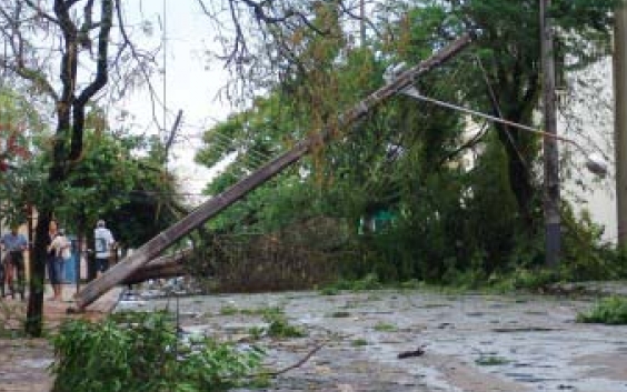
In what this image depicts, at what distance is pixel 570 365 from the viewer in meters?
15.1

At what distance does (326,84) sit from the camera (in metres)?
17.0

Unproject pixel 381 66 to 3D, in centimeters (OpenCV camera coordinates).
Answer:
(149, -283, 3046)

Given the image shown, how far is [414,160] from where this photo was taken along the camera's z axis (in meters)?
37.8

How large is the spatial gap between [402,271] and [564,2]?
8510mm

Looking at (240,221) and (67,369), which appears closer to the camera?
(67,369)

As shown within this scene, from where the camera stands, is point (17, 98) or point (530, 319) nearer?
point (17, 98)

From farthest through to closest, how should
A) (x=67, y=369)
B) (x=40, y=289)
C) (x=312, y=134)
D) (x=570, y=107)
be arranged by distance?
1. (x=570, y=107)
2. (x=40, y=289)
3. (x=312, y=134)
4. (x=67, y=369)

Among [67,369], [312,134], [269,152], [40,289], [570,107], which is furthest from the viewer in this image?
[570,107]

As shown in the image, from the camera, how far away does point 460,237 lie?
38.5 meters

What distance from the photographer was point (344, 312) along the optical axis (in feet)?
86.2

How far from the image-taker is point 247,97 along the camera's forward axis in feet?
55.8

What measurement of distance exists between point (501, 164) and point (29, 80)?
69.8 ft

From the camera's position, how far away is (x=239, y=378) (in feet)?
47.4

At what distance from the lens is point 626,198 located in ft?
148

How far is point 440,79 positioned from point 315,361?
68.5 feet

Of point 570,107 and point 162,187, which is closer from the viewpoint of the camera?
point 162,187

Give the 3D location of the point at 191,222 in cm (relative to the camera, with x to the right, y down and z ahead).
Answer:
(-256, 56, 2957)

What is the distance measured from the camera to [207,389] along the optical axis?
13.6 metres

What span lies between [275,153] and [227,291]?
5.20 m

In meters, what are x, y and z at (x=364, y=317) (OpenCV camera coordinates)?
(0.90, 2.16, 25.05)

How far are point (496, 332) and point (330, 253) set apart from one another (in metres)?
18.1

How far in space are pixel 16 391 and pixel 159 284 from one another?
25448 millimetres
